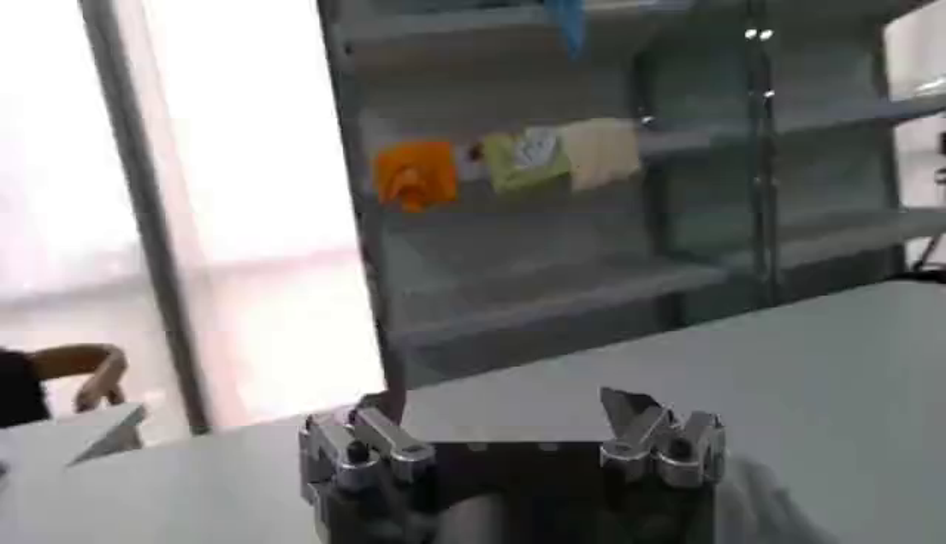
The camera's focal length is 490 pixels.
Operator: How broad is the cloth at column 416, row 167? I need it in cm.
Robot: 18.6
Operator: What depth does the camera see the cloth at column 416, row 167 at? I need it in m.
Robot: 1.092
